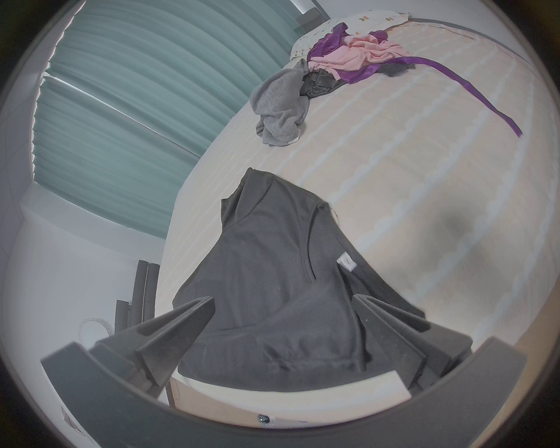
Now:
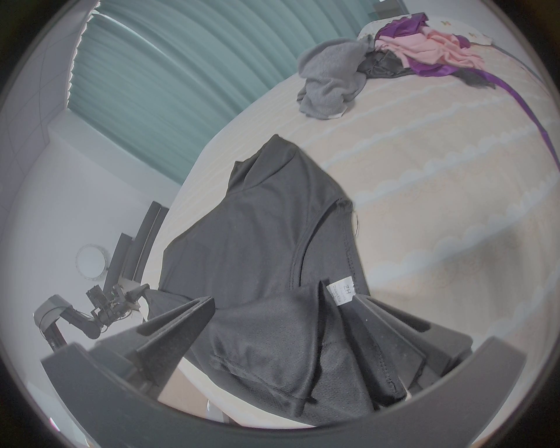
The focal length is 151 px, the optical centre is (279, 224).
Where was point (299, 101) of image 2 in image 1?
[259, 133]
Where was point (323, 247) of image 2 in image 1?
[319, 241]
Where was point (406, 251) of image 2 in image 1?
[376, 221]
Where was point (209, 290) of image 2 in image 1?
[237, 314]
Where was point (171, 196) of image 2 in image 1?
[157, 250]
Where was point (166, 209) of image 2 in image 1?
[156, 265]
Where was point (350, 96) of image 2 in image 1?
[300, 119]
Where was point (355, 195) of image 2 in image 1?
[328, 197]
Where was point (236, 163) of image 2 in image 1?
[222, 201]
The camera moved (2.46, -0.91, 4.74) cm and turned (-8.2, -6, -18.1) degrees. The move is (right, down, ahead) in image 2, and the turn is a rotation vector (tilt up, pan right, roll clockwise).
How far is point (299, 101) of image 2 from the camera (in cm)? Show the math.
Same point in image 1: (259, 133)
Lens distortion: too large to triangulate
Estimated depth ≈ 33.5 cm
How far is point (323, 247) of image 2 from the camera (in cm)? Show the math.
Same point in image 1: (319, 241)
Lens distortion: small
Corrected for the turn = (319, 241) rotated by (8.2, 6, 18.1) degrees = (332, 234)
Parallax in y = 234 - 247 = -13 px
Pixels from centre = 234 - 224 = 10 px
Depth = (focal length × move down - pixels from centre × move ahead) / parallax = (151 × (-0.91) - 10 × 4.74) / (-13) = (-137.41 - 47.4) / (-13) = -184.81 / (-13) = 14.2 cm
